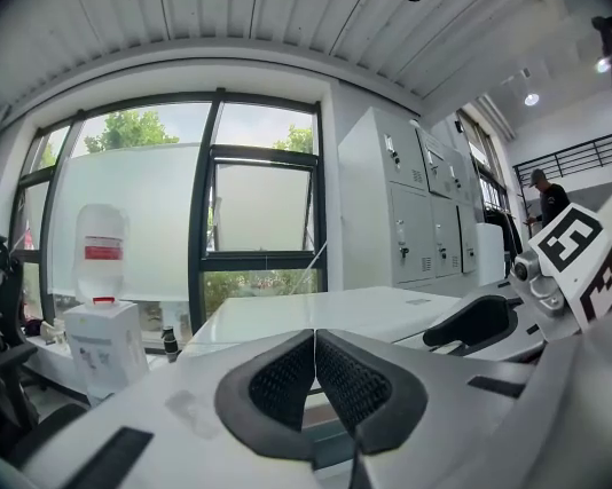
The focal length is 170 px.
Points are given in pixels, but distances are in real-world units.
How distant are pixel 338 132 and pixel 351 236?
2.593 feet

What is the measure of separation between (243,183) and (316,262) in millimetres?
836

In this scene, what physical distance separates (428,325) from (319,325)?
14.2 cm

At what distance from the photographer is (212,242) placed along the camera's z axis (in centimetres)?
117.6

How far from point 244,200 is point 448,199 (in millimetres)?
1381

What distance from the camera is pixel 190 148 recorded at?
3.605 feet

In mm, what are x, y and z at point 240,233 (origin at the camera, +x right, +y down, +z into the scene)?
(-497, -87, 1263)

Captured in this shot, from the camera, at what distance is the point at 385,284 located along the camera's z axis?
67.7 cm

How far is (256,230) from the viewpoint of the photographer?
129.2 centimetres

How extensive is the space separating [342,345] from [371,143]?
91.3cm

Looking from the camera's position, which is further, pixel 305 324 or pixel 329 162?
pixel 329 162

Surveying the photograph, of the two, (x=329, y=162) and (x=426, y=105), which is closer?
(x=329, y=162)

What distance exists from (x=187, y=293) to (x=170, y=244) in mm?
359

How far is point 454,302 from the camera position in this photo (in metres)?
0.225

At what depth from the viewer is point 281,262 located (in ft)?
3.944

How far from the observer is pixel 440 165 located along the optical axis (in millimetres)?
829

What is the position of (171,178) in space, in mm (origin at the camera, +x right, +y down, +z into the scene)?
(-982, -484, 1041)

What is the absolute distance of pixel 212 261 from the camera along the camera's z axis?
3.508 feet

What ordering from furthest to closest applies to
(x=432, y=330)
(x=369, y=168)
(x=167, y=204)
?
(x=167, y=204)
(x=369, y=168)
(x=432, y=330)

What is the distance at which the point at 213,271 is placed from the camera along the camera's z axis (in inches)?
44.24

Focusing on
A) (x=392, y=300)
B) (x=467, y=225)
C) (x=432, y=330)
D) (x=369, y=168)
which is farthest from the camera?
(x=467, y=225)

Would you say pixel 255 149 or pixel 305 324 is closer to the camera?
pixel 305 324

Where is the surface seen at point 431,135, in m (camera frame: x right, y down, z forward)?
(0.781, -0.688, 0.833)
